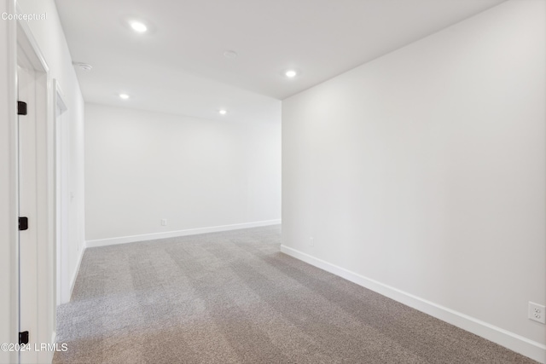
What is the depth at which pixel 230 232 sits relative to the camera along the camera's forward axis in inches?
247

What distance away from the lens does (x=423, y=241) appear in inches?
103

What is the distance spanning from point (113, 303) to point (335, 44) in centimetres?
350

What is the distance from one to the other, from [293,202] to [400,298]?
2108 millimetres

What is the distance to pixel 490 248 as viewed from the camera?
216 centimetres

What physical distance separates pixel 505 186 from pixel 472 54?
3.69 ft

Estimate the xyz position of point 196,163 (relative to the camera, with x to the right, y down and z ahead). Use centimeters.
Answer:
(-174, -43, 613)

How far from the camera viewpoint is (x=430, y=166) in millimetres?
2553

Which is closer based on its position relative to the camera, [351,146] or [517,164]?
[517,164]

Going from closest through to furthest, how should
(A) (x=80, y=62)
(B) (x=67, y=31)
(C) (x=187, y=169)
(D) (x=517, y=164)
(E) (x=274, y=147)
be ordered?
(D) (x=517, y=164) < (B) (x=67, y=31) < (A) (x=80, y=62) < (C) (x=187, y=169) < (E) (x=274, y=147)

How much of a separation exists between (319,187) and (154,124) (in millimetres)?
3810

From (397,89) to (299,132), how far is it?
1702mm

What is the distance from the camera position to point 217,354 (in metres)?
1.99

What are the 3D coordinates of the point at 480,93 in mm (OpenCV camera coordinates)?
(1707, -729, 2205)

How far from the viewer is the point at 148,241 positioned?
213 inches

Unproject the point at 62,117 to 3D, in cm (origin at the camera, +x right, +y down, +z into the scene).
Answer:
(-215, -66, 274)

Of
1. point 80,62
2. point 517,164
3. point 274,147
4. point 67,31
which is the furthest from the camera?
point 274,147

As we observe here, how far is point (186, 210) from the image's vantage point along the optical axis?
19.7ft

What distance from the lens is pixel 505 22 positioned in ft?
6.75

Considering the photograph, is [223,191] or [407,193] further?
[223,191]

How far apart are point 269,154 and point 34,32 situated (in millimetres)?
5850

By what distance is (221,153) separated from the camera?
6.47 metres

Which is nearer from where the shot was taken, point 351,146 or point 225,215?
point 351,146
